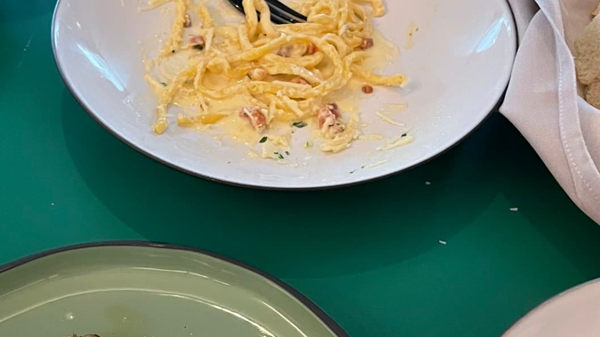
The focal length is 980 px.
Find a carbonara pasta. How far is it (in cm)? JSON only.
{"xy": [270, 65], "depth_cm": 55.5}
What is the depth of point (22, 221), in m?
0.490
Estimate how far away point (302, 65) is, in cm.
55.5
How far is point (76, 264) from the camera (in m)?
0.440
